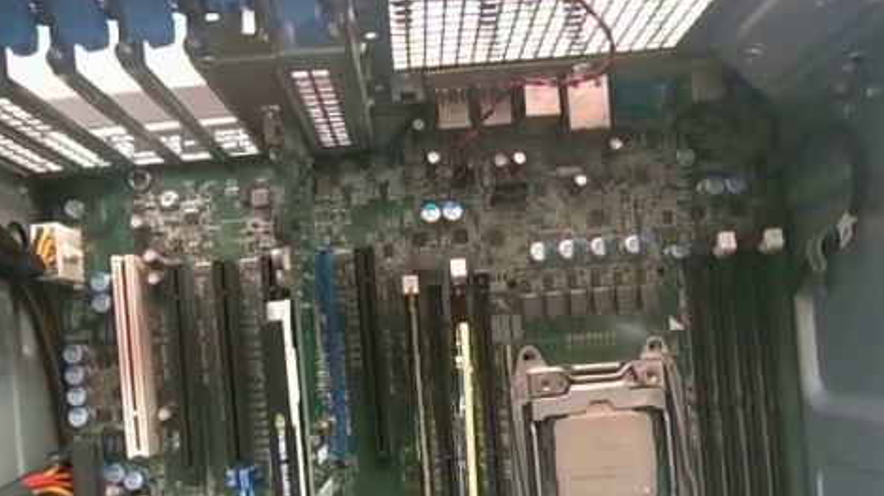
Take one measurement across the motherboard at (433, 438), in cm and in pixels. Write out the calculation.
Actual span ≈ 30.1 cm
Edges: (108, 466), (795, 407)
Apparent span = √((795 - 108)² + (466 - 407)²) = 690 px
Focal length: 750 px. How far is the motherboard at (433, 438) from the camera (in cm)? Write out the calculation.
Depth = focal length × actual span / apparent span = 750 × 30.1 / 690 = 32.7 cm
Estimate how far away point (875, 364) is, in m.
0.280
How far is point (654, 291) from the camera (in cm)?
32.4
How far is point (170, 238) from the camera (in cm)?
32.7
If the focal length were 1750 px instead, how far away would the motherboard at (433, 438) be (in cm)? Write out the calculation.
Depth = focal length × actual span / apparent span = 1750 × 30.1 / 690 = 76.3 cm
